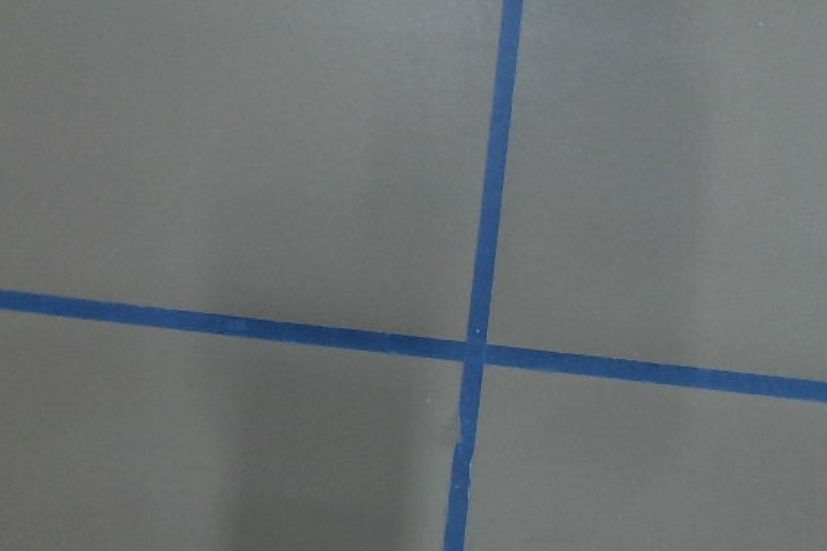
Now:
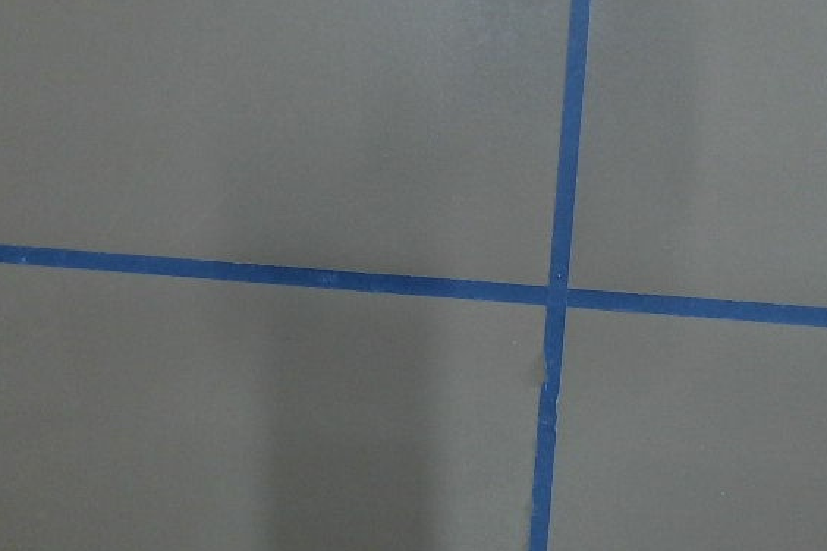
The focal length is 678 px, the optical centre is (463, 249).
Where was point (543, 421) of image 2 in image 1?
[455, 485]
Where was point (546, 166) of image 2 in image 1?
[468, 216]
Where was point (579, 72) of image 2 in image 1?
[505, 122]
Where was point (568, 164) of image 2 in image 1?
[490, 216]
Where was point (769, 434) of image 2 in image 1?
[692, 505]
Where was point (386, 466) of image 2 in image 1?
[288, 529]
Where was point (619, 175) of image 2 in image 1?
[543, 228]
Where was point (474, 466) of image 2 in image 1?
[381, 532]
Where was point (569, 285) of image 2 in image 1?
[487, 341]
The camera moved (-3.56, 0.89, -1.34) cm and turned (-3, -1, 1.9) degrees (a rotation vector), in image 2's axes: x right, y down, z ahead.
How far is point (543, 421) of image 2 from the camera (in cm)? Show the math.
Match in image 1: (455, 485)
Lens distortion: small
Without the rotation = (455, 485) rotated by (3, 1, -1.9) degrees = (474, 446)
Parallax in x = 474 − 543 = -69 px
Pixels from centre = 474 − 463 = 11 px
Depth = (focal length × move right − pixels from centre × move ahead) / parallax = (678 × (-3.56) − 11 × (-1.34)) / (-69) = (-2413.68 − (-14.74)) / (-69) = -2398.94 / (-69) = 34.8 cm
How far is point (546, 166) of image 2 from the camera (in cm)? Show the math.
Match in image 1: (468, 216)
Lens distortion: small
Without the rotation = (468, 216) rotated by (3, 1, -1.9) degrees = (478, 180)
Parallax in x = 478 − 546 = -68 px
Pixels from centre = 478 − 463 = 15 px
Depth = (focal length × move right − pixels from centre × move ahead) / parallax = (678 × (-3.56) − 15 × (-1.34)) / (-68) = (-2413.68 − (-20.1)) / (-68) = -2393.58 / (-68) = 35.2 cm
